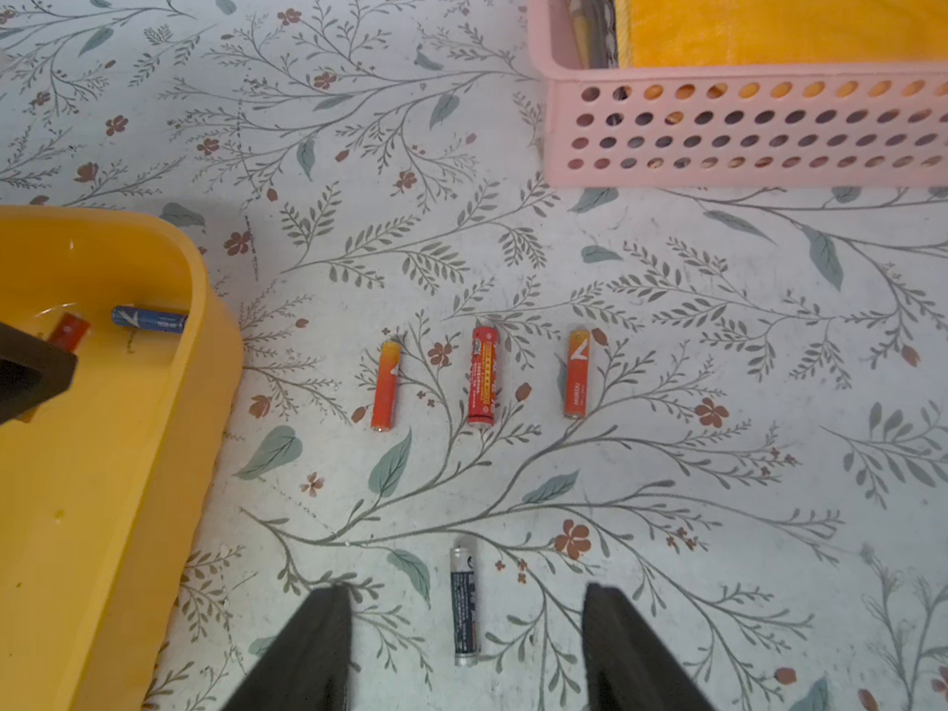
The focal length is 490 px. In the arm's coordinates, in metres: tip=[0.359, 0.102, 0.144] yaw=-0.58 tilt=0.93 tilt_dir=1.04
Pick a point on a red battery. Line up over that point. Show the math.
Red battery: at (487, 338)
Spot straight below the gripper: (487, 610)
Gap right in the image ≈ 0.003 m
Gap up in the image ≈ 0.116 m
Image right, in the arm's axes = (cos(yaw), sin(yaw)) = (cos(-0.58), sin(-0.58)) = (0.836, -0.548)
Image up, in the arm's axes = (-sin(yaw), cos(yaw)) = (0.548, 0.836)
Move = gap right × image right + gap up × image up = 0.003 × (0.836, -0.548) + 0.116 × (0.548, 0.836) = (0.066, 0.095) m
Target = tip + move = (0.359, 0.102) + (0.066, 0.095) = (0.425, 0.197) m
Length of the move = √(0.066² + 0.095²) = 0.116 m
Lined up before the move (within 0.02 m)? 0.116 ≥ 0.02, so no
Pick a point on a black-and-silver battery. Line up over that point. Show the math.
Black-and-silver battery: at (463, 559)
Spot straight below the gripper: (487, 610)
Gap right in the image ≈ -0.010 m
Gap up in the image ≈ 0.019 m
Image right, in the arm's axes = (cos(yaw), sin(yaw)) = (cos(-0.58), sin(-0.58)) = (0.836, -0.548)
Image up, in the arm's axes = (-sin(yaw), cos(yaw)) = (0.548, 0.836)
Move = gap right × image right + gap up × image up = -0.010 × (0.836, -0.548) + 0.019 × (0.548, 0.836) = (0.002, 0.021) m
Target = tip + move = (0.359, 0.102) + (0.002, 0.021) = (0.361, 0.123) m
Length of the move = √(0.002² + 0.021²) = 0.021 m
Lined up before the move (within 0.02 m)? 0.021 ≥ 0.02, so no
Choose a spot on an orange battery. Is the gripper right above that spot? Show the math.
Orange battery: at (385, 390)
Spot straight below the gripper: (487, 610)
Gap right in the image ≈ -0.050 m
Gap up in the image ≈ 0.093 m
Image right, in the arm's axes = (cos(yaw), sin(yaw)) = (cos(-0.58), sin(-0.58)) = (0.836, -0.548)
Image up, in the arm's axes = (-sin(yaw), cos(yaw)) = (0.548, 0.836)
Move = gap right × image right + gap up × image up = -0.050 × (0.836, -0.548) + 0.093 × (0.548, 0.836) = (0.009, 0.105) m
Target = tip + move = (0.359, 0.102) + (0.009, 0.105) = (0.368, 0.207) m
Length of the move = √(0.009² + 0.105²) = 0.105 m
Lined up (within 0.02 m)? 0.105 ≥ 0.02, so no
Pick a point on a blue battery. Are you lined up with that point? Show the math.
Blue battery: at (128, 317)
Spot straight below the gripper: (487, 610)
Gap right in the image ≈ -0.194 m
Gap up in the image ≈ 0.132 m
Image right, in the arm's axes = (cos(yaw), sin(yaw)) = (cos(-0.58), sin(-0.58)) = (0.836, -0.548)
Image up, in the arm's axes = (-sin(yaw), cos(yaw)) = (0.548, 0.836)
Move = gap right × image right + gap up × image up = -0.194 × (0.836, -0.548) + 0.132 × (0.548, 0.836) = (-0.090, 0.217) m
Target = tip + move = (0.359, 0.102) + (-0.090, 0.217) = (0.269, 0.319) m
Length of the move = √((-0.090)² + 0.217²) = 0.235 m
Lined up (within 0.02 m)? 0.235 ≥ 0.02, so no
